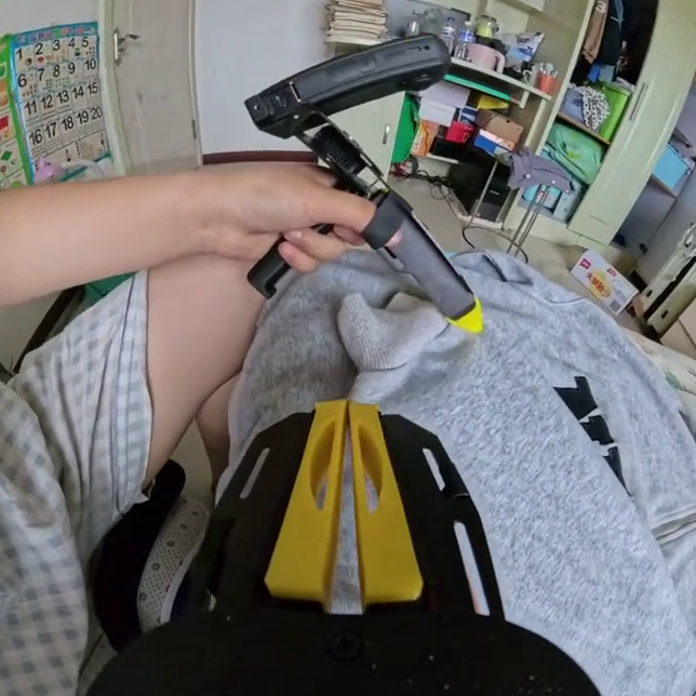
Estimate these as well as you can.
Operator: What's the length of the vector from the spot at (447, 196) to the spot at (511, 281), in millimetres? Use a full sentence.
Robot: The distance from the spot at (447, 196) to the spot at (511, 281) is 1958 mm.
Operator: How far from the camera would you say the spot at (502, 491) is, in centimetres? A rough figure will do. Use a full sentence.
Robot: In camera coordinates, the spot at (502, 491) has a depth of 19 cm.
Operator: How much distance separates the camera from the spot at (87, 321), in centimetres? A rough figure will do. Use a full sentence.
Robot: Looking through the camera, the spot at (87, 321) is about 26 cm away.
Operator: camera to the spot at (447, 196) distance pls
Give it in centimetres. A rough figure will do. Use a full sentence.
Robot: Along the camera's viewing axis, the spot at (447, 196) is 202 cm out.
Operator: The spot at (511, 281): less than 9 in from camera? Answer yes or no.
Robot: no
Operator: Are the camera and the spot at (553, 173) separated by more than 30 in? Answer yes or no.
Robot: yes
